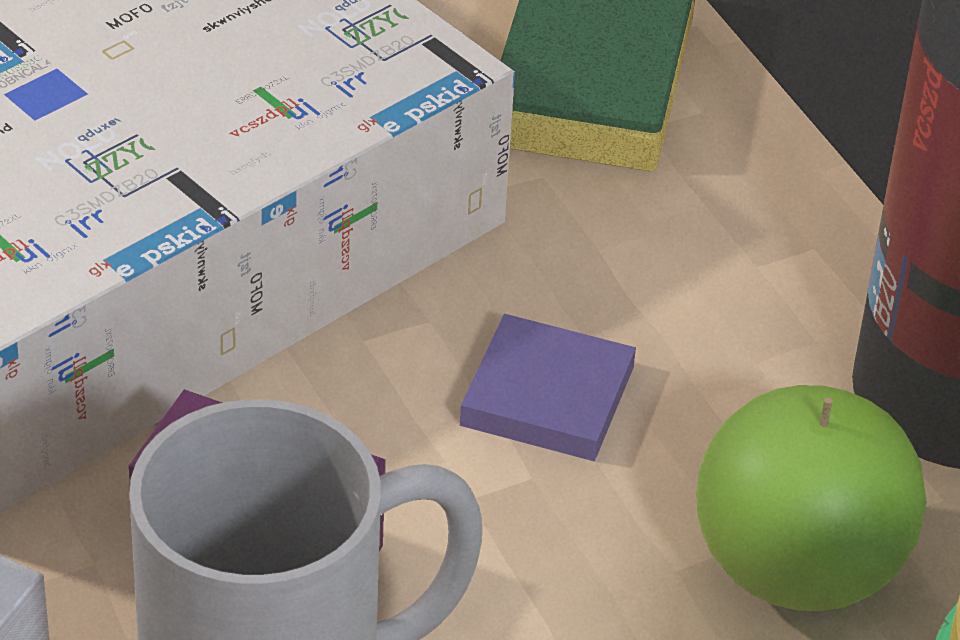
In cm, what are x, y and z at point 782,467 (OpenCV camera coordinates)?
(9.0, 4.4, 87.1)

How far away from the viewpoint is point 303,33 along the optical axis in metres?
0.995

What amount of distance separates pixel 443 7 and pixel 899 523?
0.337 m

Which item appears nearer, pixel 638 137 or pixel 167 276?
pixel 167 276

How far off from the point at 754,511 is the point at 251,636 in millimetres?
172

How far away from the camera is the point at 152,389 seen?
944 mm

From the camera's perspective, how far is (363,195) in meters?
0.965

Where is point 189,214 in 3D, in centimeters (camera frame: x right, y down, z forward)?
(-9.2, -3.4, 92.6)

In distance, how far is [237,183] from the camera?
0.938 meters

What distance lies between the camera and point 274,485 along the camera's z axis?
2.741 ft

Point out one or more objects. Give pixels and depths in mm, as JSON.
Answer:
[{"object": "tile", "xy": [548, 387], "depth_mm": 963}]

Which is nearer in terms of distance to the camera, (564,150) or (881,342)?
(881,342)

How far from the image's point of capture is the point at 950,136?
0.874 meters

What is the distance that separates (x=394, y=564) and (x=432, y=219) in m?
0.140

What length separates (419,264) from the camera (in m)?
1.011

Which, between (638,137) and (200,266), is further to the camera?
(638,137)

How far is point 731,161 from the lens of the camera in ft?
3.493

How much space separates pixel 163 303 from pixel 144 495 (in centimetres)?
13.5
